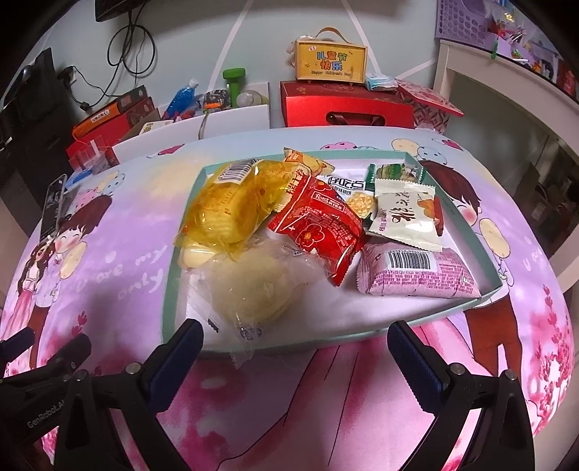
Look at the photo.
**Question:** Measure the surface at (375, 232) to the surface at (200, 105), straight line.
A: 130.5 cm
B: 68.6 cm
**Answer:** B

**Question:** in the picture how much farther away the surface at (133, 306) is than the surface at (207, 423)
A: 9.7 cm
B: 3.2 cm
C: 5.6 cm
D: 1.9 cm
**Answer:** C

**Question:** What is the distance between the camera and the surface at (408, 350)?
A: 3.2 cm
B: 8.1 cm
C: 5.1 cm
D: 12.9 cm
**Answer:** B

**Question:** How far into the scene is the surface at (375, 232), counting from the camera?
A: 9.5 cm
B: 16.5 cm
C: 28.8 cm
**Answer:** B

